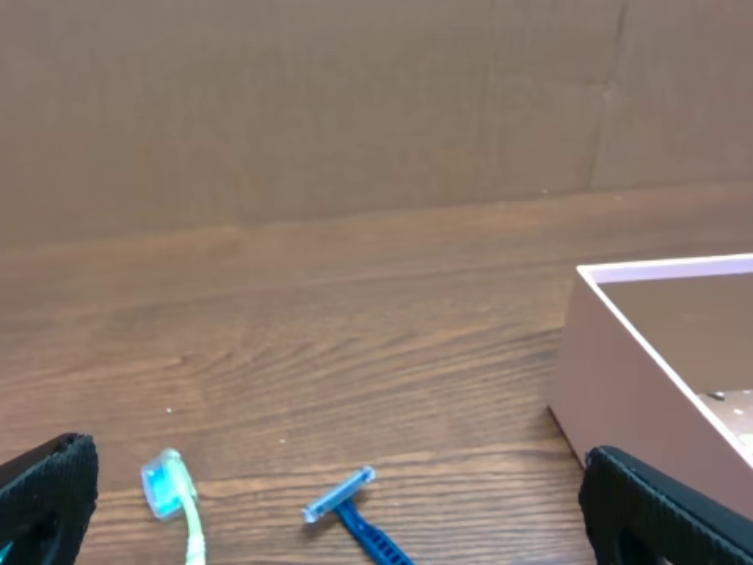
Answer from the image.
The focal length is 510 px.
Query: Is the blue razor at 375,542 found on the right side of the jaws from the camera's view? Reply YES or NO.
Result: YES
Query: what's the forward distance to the blue razor at 375,542 from the fingertips along the gripper's pointing direction
Result: Looking down the gripper's axis, the fingertips are behind the blue razor at 375,542 by 9.8 cm.
